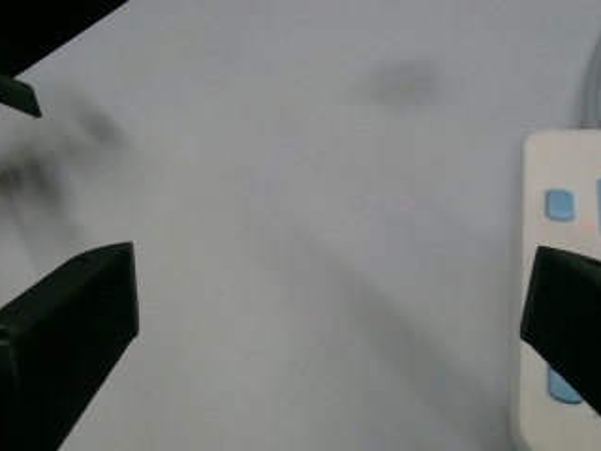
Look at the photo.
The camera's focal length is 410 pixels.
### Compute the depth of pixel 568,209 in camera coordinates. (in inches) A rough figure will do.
8 inches

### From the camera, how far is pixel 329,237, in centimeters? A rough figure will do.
26 centimeters

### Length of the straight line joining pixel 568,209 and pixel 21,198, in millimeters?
424 millimeters

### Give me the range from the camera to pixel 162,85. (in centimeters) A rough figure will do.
40 centimeters

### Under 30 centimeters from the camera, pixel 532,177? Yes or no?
yes

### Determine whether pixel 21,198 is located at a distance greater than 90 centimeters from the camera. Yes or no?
no

